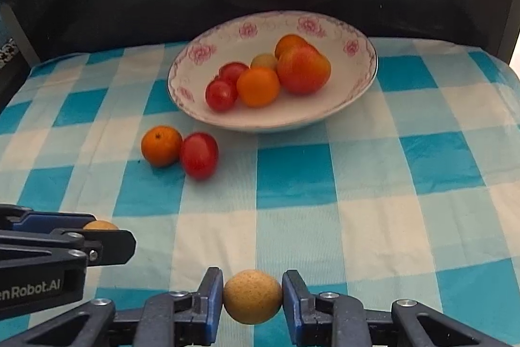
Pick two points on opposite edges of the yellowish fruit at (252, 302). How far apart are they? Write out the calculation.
Physical size ≈ 2.2 cm
Opposite edges: (252, 269), (252, 324)
Size in the image = 324 - 269 = 55 px
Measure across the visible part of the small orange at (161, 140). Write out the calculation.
Physical size ≈ 3.3 cm
Opposite edges: (156, 166), (165, 125)
Size in the image = √((165 - 156)² + (166 - 125)²) = 42 px
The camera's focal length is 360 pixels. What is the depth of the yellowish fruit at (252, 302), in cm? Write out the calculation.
Distance = focal length · physical size / size in the image = 360 · 2.2 / 55 = 14.4 cm
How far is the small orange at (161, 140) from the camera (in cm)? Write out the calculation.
Distance = focal length · physical size / size in the image = 360 · 3.3 / 42 = 28.3 cm
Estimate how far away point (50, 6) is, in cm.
35.8
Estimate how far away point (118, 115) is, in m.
0.334
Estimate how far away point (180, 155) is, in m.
0.264
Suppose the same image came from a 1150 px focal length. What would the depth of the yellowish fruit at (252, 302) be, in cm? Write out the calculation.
Distance = focal length · physical size / size in the image = 1150 · 2.2 / 55 = 46.0 cm
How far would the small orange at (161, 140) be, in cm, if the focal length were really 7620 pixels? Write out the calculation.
Distance = focal length · physical size / size in the image = 7620 · 3.3 / 42 = 598.7 cm
